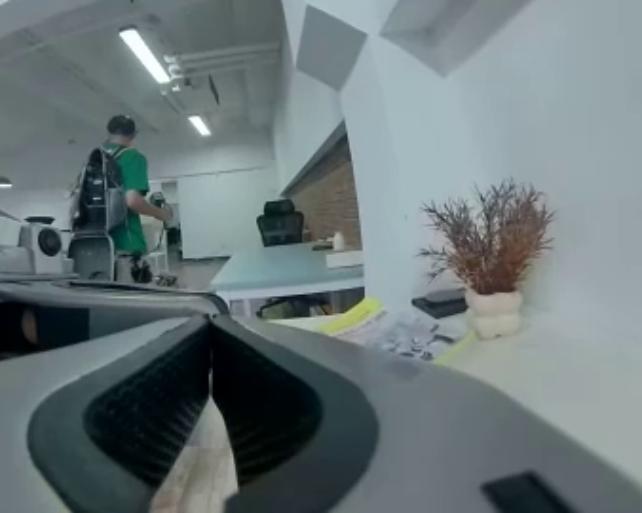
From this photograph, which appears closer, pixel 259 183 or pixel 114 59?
pixel 114 59

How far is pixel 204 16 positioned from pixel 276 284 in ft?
9.905

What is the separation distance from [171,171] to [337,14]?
4455 millimetres

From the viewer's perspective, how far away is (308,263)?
163.1 cm

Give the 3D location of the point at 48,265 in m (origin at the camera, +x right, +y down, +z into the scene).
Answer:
(-0.153, 0.015, 0.118)

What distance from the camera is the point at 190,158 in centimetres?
429.1

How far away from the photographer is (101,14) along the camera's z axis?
1619 mm

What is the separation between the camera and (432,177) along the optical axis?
30.41 inches

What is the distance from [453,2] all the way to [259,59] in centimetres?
318.3

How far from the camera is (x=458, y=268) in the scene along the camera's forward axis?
1.865 ft

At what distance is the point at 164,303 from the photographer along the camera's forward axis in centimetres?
10.6

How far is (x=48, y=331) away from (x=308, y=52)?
1155 mm

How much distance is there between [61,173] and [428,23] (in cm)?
548.4

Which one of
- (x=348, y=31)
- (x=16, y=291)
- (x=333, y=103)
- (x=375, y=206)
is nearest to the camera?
(x=16, y=291)

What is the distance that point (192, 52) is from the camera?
9.061ft

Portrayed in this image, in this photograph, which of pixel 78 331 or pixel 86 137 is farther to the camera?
pixel 86 137

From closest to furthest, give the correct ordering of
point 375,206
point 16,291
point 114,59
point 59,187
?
point 16,291 < point 375,206 < point 114,59 < point 59,187

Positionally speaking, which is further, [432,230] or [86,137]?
[86,137]

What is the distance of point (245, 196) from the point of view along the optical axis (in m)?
4.587

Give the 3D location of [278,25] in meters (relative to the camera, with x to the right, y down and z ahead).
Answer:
(-0.309, -2.697, 2.710)

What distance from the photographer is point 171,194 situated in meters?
4.289

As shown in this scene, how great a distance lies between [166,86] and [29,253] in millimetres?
4171

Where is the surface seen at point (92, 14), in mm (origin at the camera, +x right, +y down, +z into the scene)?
(-2173, -2446, 1560)
